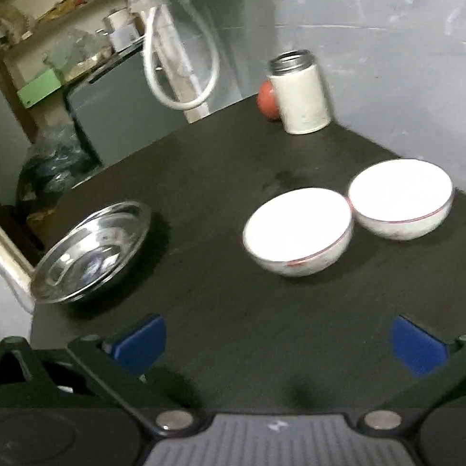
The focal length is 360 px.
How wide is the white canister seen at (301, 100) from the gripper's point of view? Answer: 0.066 metres
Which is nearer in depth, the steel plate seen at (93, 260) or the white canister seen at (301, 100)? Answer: the steel plate
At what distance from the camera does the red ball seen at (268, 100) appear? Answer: 0.510 metres
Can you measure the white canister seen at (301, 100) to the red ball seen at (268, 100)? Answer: 0.082 metres
